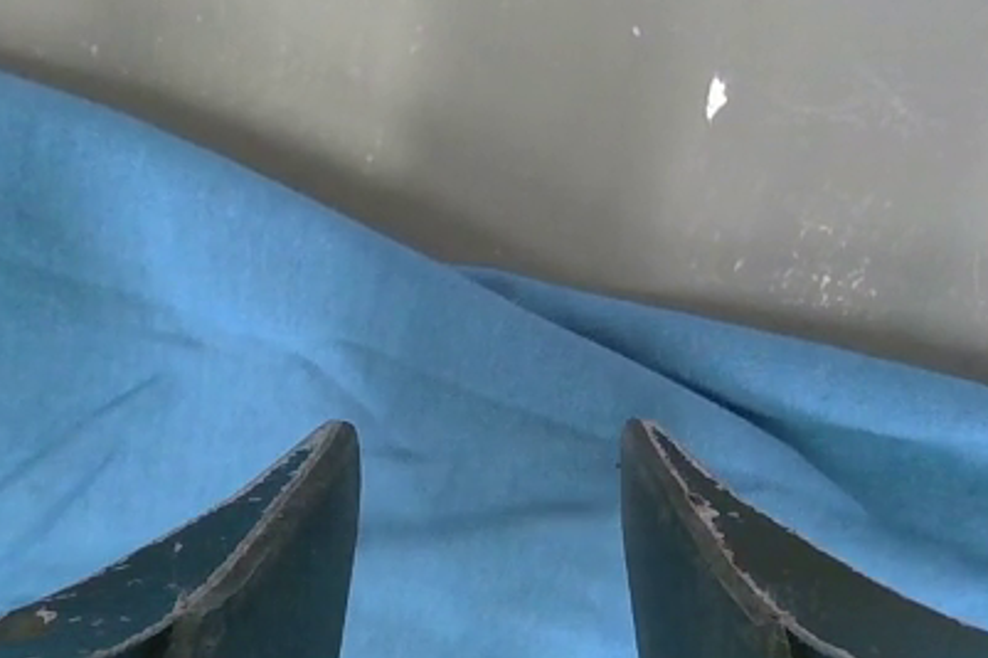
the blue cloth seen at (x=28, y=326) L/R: Left
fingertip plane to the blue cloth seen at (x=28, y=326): 25mm
